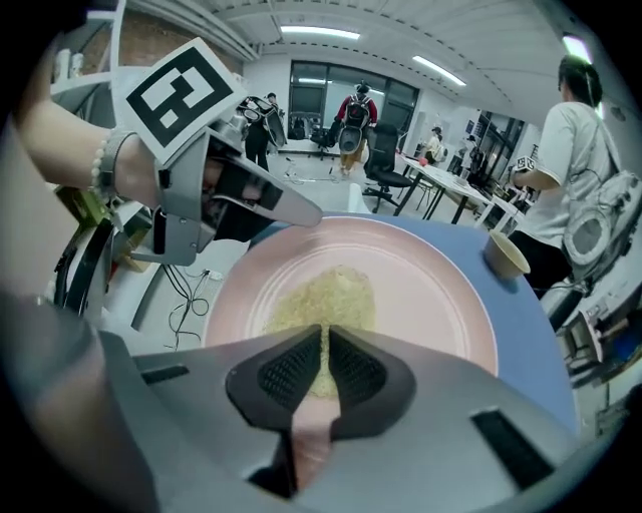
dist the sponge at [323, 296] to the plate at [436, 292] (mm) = 133
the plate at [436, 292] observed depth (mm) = 149
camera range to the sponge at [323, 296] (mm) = 123
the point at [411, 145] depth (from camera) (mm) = 3379
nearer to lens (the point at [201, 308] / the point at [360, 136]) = point at [201, 308]
